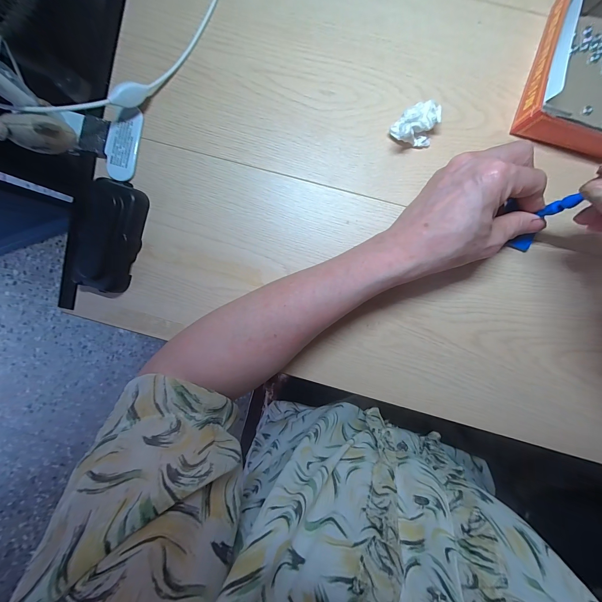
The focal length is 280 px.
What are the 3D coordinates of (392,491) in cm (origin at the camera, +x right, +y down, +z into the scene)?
(7.3, 15.3, 22.2)

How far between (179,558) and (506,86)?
17.34 inches

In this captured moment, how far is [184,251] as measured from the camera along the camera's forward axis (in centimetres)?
29.3

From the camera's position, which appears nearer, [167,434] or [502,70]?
[167,434]

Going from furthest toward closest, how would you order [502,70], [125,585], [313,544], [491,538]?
[502,70], [491,538], [313,544], [125,585]

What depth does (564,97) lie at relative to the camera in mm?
259

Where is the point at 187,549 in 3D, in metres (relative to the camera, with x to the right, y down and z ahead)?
(-0.064, 0.141, 0.157)

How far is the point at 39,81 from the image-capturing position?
0.627m

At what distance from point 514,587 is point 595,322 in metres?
0.238

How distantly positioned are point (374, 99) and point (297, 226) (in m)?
0.141

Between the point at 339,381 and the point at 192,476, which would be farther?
the point at 339,381

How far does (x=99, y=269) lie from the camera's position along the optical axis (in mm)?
273

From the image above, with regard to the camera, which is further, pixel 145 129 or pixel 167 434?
pixel 145 129

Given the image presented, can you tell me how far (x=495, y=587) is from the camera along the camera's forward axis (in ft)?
0.600

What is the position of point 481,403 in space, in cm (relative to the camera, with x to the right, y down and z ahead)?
(18.2, 10.3, 27.8)

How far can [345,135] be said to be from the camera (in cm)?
27.0

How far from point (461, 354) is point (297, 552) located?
0.721ft

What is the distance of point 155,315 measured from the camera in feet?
0.964

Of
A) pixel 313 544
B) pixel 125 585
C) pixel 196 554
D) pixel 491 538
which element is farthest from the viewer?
pixel 491 538

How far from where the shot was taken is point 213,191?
28.5cm

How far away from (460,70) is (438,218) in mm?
168

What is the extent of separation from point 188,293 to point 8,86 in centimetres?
21.0

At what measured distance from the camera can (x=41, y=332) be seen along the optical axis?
1.055m
